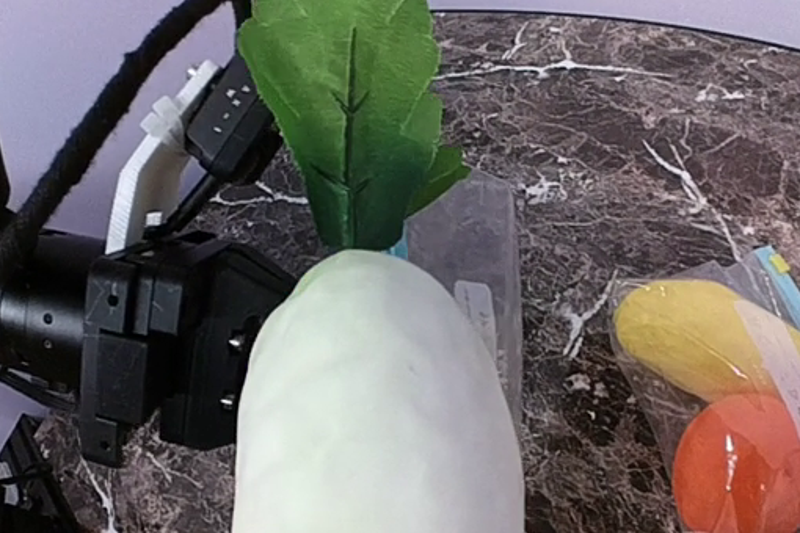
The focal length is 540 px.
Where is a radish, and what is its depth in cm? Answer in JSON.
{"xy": [380, 511], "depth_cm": 7.5}
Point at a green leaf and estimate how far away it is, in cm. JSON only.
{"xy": [339, 47], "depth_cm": 10.9}
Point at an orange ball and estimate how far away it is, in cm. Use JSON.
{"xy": [747, 478], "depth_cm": 17.9}
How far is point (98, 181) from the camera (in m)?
0.563
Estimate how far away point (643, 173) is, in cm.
35.2
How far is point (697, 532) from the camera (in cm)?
19.5
